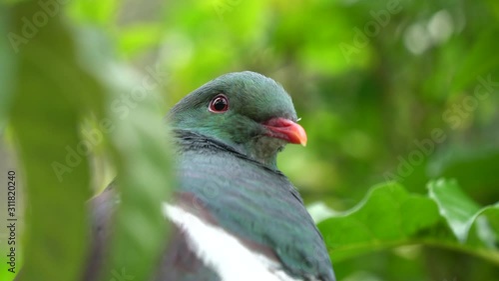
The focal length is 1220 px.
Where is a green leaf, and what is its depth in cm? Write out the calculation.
Location: (378, 222)
Edges: (325, 241), (434, 203)
Span in the image = sqrt((434 - 325)**2 + (241 - 203)**2) = 115 px
Actual span ~ 6.0 cm
Depth = focal length * actual span / span in the image = 1220 * 6.0 / 115 = 63.7 cm
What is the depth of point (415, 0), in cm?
85.5
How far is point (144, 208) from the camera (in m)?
0.332
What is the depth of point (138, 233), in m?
0.334
